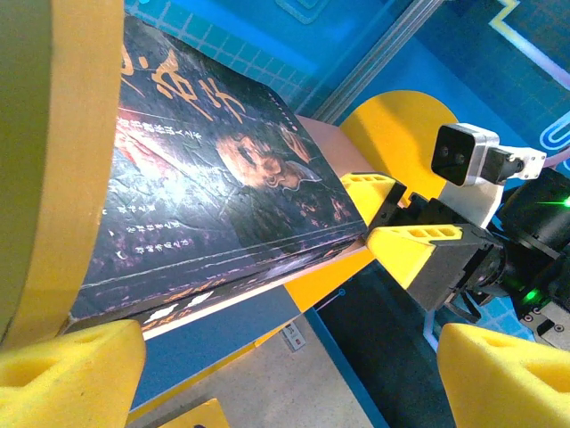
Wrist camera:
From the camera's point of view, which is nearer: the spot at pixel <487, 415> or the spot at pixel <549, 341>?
the spot at pixel <487, 415>

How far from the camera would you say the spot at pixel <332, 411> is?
approximately 71.7 centimeters

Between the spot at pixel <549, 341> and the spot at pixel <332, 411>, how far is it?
approximately 53.9 centimeters

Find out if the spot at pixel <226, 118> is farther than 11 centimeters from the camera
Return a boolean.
true

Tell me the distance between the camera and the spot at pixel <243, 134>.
approximately 20.8 centimeters

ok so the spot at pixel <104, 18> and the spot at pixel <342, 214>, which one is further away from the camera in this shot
the spot at pixel <342, 214>

